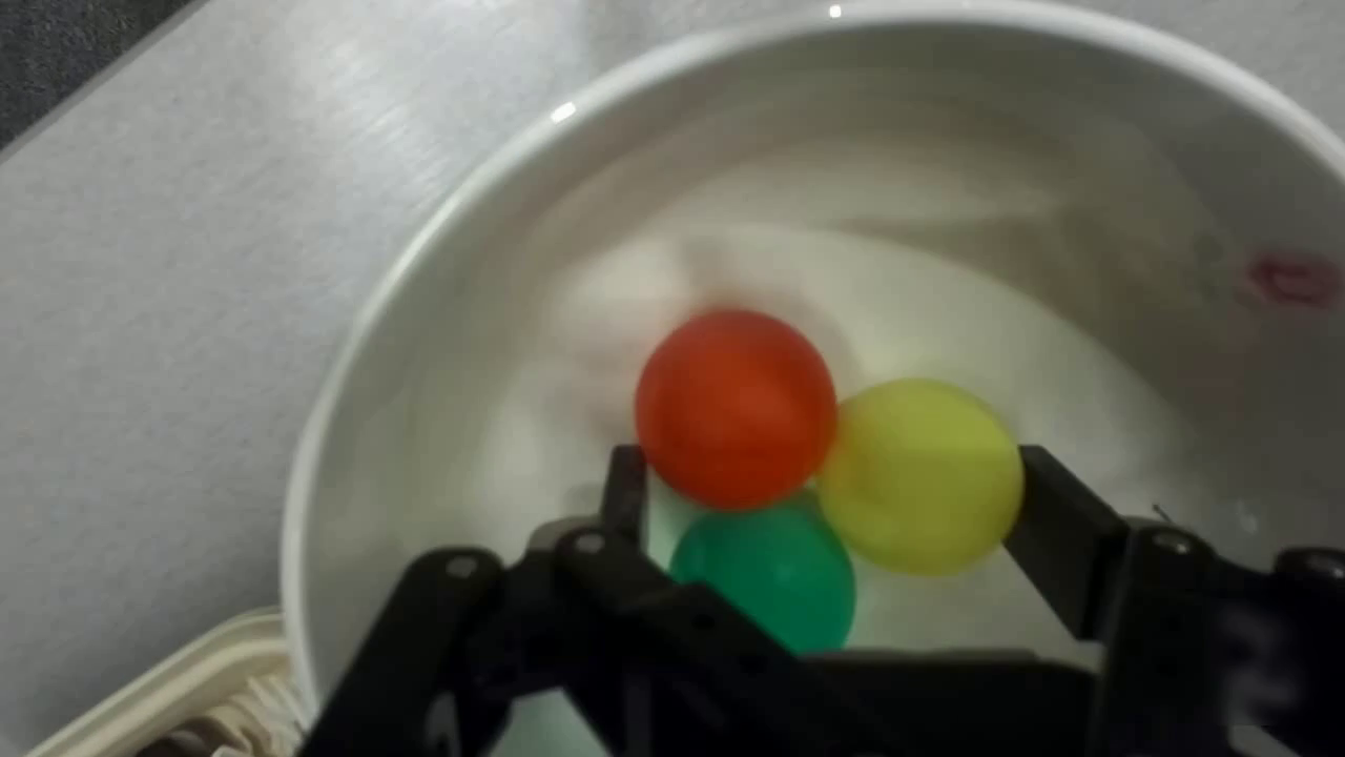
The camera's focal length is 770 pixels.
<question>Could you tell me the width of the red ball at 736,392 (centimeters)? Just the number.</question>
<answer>4.1</answer>
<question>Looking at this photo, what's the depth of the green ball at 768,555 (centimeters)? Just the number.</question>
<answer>16.3</answer>
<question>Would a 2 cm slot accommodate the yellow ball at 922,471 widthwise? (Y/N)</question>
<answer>N.</answer>
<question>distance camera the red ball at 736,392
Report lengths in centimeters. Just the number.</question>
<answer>15.0</answer>
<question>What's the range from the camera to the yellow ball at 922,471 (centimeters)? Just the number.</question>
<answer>15.6</answer>
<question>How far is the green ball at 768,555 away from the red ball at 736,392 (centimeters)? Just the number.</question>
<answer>3.8</answer>
